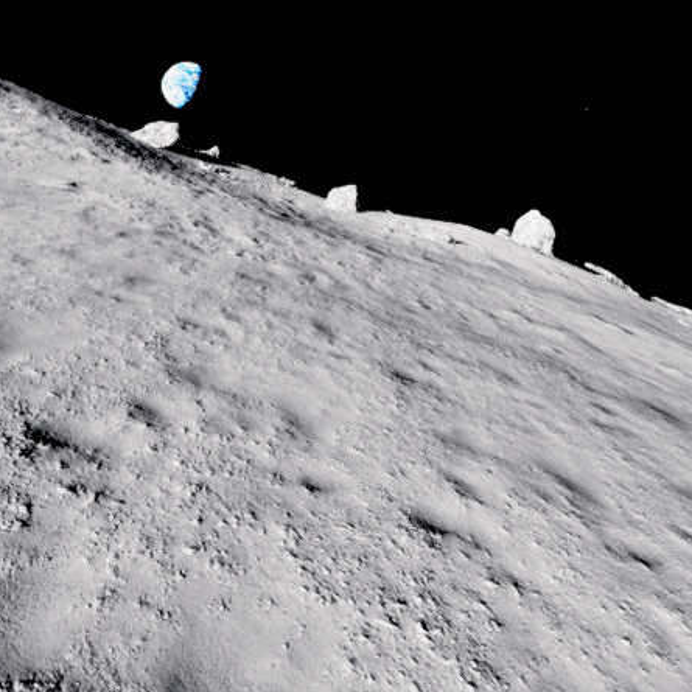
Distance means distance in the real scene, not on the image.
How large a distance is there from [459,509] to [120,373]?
15.7 ft

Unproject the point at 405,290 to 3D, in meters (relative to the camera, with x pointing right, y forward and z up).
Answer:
(2.07, 16.83, 1.97)

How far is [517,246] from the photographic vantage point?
35.4 metres

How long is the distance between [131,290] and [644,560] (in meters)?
9.70

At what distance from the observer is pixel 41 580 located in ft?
13.3

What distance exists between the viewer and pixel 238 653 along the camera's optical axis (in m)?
3.87

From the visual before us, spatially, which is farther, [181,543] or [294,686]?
[181,543]

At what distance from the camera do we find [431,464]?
693cm

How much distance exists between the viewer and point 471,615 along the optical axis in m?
4.67

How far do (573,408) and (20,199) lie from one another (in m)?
15.5

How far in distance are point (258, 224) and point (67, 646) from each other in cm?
1932

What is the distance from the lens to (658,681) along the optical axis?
4450 mm

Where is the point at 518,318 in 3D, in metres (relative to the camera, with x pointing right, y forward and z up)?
(6.21, 17.27, 1.04)

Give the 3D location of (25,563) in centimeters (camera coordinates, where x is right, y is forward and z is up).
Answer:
(-237, 417, -160)

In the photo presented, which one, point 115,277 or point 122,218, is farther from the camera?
point 122,218

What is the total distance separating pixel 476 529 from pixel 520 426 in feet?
11.3

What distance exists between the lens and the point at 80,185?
1881 cm

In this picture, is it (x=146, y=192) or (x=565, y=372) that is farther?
(x=146, y=192)

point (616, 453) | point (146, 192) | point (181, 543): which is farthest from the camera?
point (146, 192)

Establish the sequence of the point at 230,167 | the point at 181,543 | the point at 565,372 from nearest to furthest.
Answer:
the point at 181,543 → the point at 565,372 → the point at 230,167

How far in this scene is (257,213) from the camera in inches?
970

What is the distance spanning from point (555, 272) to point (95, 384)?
29.7m

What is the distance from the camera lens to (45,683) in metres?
3.44
